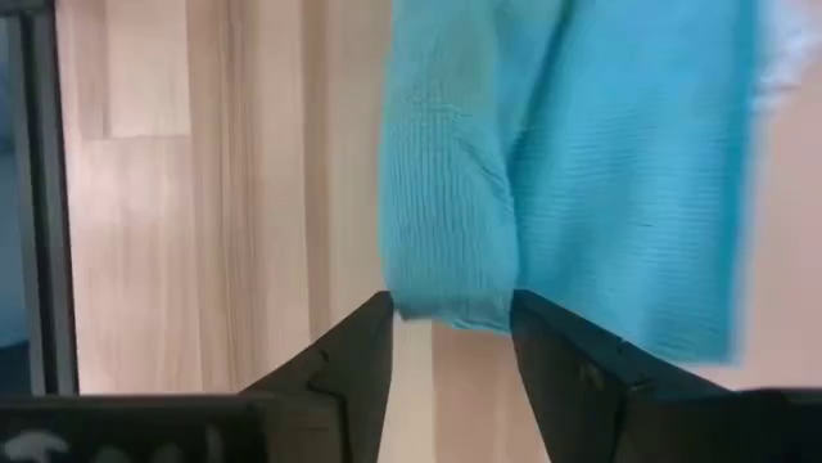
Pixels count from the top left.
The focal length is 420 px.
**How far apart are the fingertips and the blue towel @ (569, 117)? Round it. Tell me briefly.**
Straight-line range from the fingertips to the blue towel @ (569, 117): 6 centimeters.

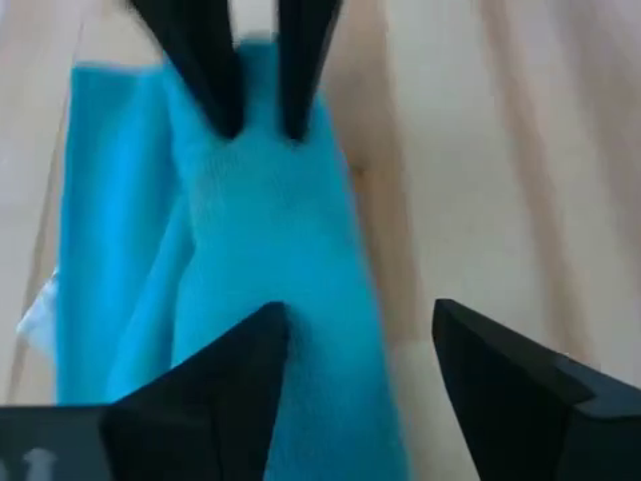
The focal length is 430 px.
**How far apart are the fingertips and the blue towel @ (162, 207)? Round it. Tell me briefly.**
Straight-line range from the fingertips to the blue towel @ (162, 207): 9 centimeters.

